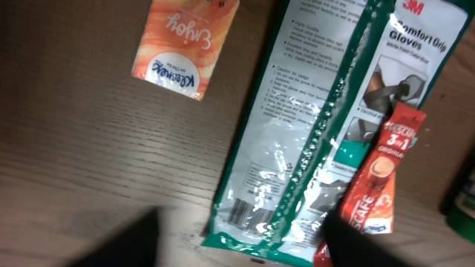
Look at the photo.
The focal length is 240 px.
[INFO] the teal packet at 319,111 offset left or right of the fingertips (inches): 2.5 right
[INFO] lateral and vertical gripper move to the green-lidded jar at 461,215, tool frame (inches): 9.4 right, 4.7 down
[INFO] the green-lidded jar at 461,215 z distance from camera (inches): 10.1
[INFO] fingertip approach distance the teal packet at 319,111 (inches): 4.1
